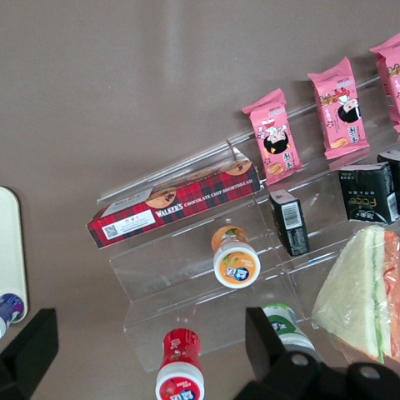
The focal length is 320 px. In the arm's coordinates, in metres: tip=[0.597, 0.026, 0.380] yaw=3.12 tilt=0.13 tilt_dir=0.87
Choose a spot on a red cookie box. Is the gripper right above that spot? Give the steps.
Red cookie box: at (171, 209)
Going straight down, the gripper lands at: (184, 193)
Gap right in the picture ≈ -0.019 m
Gap up in the picture ≈ -0.022 m
Picture right, in the arm's axes = (cos(yaw), sin(yaw)) = (cos(3.12), sin(3.12)) = (-1.000, 0.022)
Picture up, in the arm's axes = (-sin(yaw), cos(yaw)) = (-0.022, -1.000)
Move = gap right * picture right + gap up * picture up = -0.019 * (-1.000, 0.022) + (-0.022) * (-0.022, -1.000) = (0.019, 0.022) m
Target = tip + move = (0.597, 0.026) + (0.019, 0.022) = (0.616, 0.048) m
Length of the move = sqrt(0.019^2 + 0.022^2) = 0.029 m
Lined up (within 0.02 m)? 0.029 >= 0.02, so no
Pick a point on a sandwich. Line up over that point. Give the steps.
Sandwich: at (367, 291)
Going straight down, the gripper lands at: (184, 193)
Gap right in the picture ≈ 0.193 m
Gap up in the picture ≈ -0.086 m
Picture right, in the arm's axes = (cos(yaw), sin(yaw)) = (cos(3.12), sin(3.12)) = (-1.000, 0.022)
Picture up, in the arm's axes = (-sin(yaw), cos(yaw)) = (-0.022, -1.000)
Move = gap right * picture right + gap up * picture up = 0.193 * (-1.000, 0.022) + (-0.086) * (-0.022, -1.000) = (-0.191, 0.090) m
Target = tip + move = (0.597, 0.026) + (-0.191, 0.090) = (0.406, 0.116) m
Length of the move = sqrt((-0.191)^2 + 0.090^2) = 0.211 m
Already lined up (within 0.02 m)? 0.211 >= 0.02, so no
